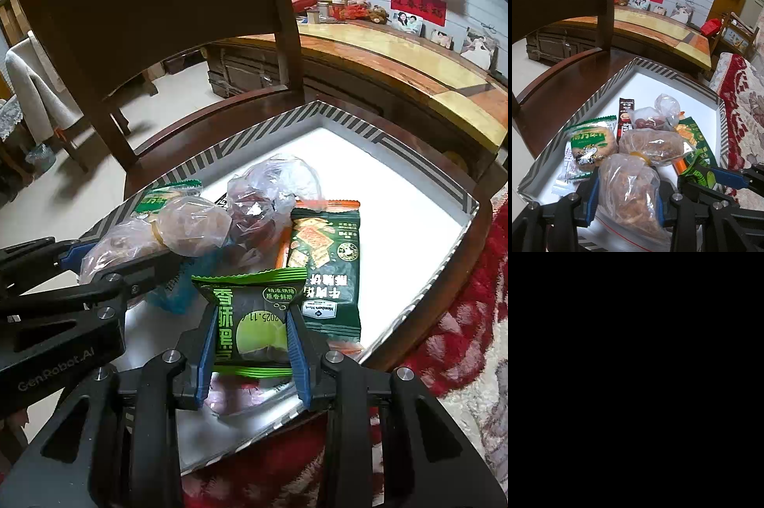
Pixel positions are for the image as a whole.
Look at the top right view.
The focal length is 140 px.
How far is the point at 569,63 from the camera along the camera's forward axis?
11.44 inches

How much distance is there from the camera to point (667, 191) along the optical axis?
82 mm

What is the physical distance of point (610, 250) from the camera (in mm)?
95

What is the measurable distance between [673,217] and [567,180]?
120mm

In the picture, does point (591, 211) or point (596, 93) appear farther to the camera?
point (596, 93)

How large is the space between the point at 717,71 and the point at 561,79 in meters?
0.642

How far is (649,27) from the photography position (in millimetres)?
588

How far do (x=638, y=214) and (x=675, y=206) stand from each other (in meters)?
0.022

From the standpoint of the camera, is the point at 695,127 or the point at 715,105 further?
the point at 715,105

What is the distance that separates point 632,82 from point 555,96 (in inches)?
6.21

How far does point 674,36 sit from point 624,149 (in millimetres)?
695

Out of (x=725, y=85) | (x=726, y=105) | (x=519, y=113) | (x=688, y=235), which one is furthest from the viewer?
(x=725, y=85)

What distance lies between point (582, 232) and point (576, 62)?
0.351 m

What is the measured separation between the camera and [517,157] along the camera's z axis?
47.7 centimetres

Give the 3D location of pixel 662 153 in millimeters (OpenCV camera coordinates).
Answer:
(20, 22, 110)

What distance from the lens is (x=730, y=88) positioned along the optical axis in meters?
0.429

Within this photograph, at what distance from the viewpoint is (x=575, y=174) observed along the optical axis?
0.132m

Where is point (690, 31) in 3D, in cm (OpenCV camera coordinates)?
(45.9, -79.5, 90.3)

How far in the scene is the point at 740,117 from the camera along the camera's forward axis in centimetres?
34.3

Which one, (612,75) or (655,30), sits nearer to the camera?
(612,75)

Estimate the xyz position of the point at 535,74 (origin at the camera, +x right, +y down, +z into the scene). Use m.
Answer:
(-0.806, -0.430, 0.829)

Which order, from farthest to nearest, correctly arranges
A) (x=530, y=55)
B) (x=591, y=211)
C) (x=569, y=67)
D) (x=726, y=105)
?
(x=530, y=55) → (x=726, y=105) → (x=569, y=67) → (x=591, y=211)

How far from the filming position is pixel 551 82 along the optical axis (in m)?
0.241
